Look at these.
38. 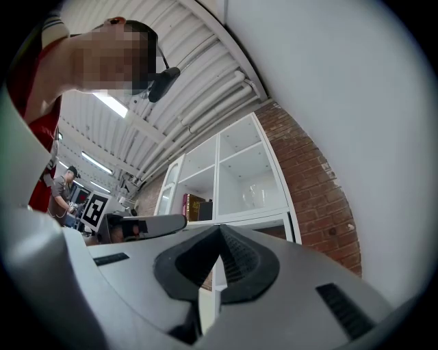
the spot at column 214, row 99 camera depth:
1043 mm
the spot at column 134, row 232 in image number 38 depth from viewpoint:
119 mm
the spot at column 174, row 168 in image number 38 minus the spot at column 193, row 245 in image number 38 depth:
901 mm
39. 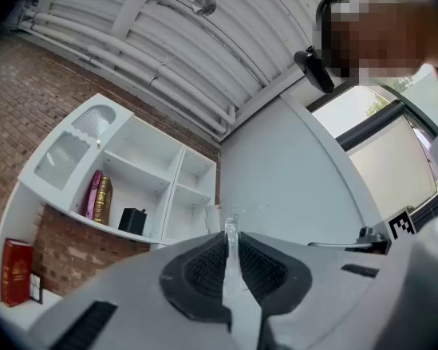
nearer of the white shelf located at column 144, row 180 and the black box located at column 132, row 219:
The black box
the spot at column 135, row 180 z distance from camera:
650 mm
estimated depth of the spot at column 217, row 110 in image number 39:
1205 mm
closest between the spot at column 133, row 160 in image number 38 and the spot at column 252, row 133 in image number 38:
The spot at column 252, row 133 in image number 38
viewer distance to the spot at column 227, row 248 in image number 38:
87 mm
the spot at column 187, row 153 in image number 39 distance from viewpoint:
885 mm
